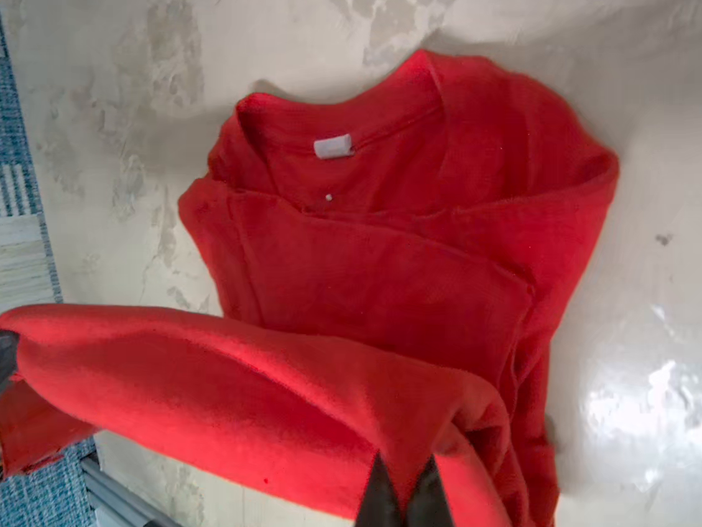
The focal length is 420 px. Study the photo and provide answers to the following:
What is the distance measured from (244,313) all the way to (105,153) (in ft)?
0.862

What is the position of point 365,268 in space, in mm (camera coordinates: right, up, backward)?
(10, -2, -246)

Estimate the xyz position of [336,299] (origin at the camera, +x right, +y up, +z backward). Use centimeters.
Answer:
(-0.7, -2.0, -26.5)

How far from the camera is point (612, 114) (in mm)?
154

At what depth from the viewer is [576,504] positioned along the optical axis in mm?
202

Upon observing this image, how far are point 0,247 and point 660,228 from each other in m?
0.792

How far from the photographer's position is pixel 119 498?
64.9cm

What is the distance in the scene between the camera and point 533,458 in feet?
0.656

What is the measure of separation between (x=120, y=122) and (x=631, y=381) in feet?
1.510

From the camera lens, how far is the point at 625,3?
143mm

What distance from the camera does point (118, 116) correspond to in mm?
427

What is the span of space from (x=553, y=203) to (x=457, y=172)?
0.163 ft

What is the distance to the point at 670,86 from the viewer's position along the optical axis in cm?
14.0

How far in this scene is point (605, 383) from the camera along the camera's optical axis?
179mm

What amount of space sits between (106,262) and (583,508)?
1.688ft

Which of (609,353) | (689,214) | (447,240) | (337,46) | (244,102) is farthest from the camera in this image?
(244,102)

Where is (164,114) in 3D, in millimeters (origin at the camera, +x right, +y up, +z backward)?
(-157, 121, -372)

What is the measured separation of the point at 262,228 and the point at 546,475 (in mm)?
223

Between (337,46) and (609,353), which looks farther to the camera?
(337,46)

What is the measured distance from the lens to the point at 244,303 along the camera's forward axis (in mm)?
326

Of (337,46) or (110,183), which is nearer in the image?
(337,46)

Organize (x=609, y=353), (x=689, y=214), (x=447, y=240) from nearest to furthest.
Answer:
(x=689, y=214) → (x=609, y=353) → (x=447, y=240)
